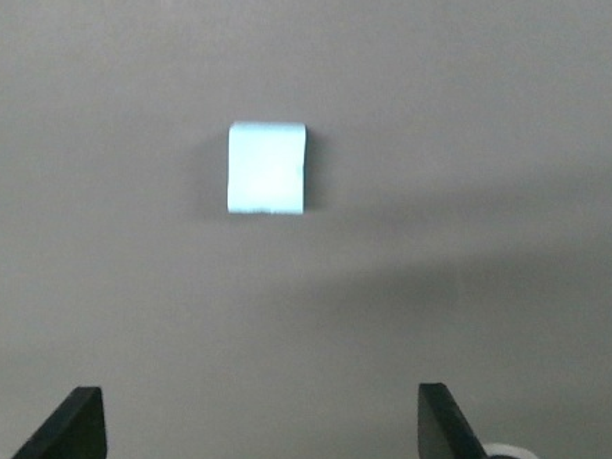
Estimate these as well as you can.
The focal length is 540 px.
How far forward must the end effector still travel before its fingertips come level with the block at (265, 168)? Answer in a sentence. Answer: The block at (265, 168) lies ahead of the gripper tips, along the gripper axis, by 25.6 cm.
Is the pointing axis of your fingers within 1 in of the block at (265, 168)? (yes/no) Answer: no
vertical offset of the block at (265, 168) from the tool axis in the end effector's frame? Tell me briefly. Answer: The gripper should go 7.7 cm up.
